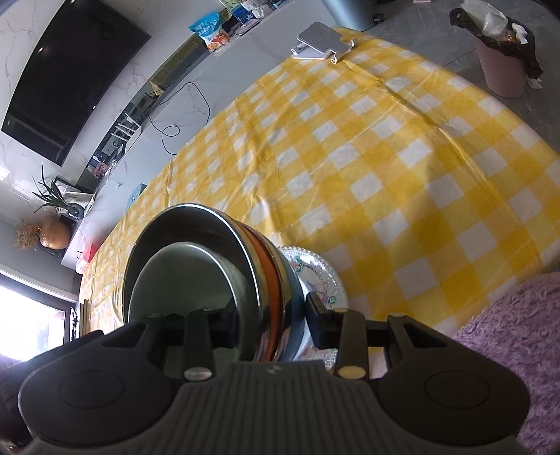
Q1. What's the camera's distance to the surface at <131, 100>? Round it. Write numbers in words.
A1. Fifty-seven inches

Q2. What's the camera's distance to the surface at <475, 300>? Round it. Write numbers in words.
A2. Six inches

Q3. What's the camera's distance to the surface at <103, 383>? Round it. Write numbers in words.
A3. Two inches

